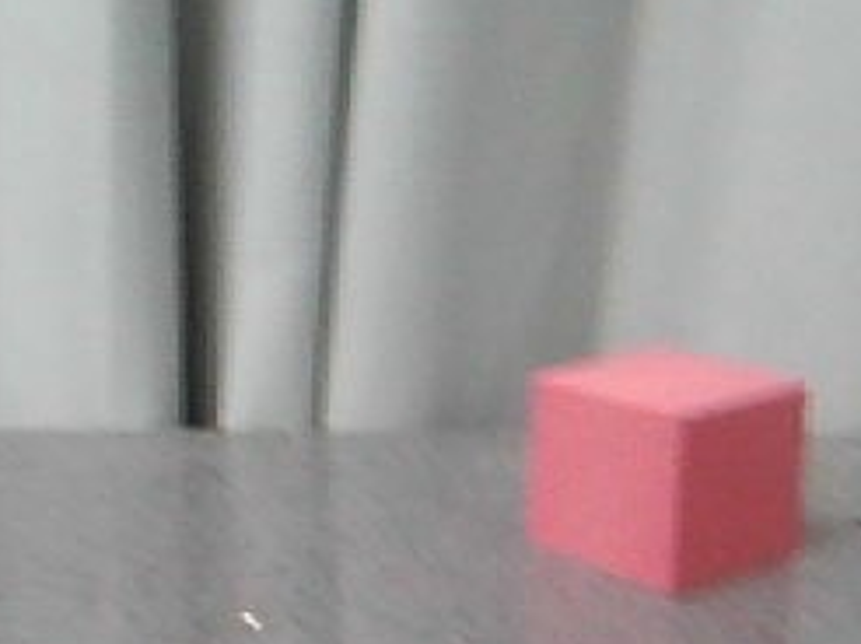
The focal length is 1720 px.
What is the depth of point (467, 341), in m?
0.72
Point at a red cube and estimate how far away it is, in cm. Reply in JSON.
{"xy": [666, 453], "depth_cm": 52.2}
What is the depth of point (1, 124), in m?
0.72
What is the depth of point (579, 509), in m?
0.56
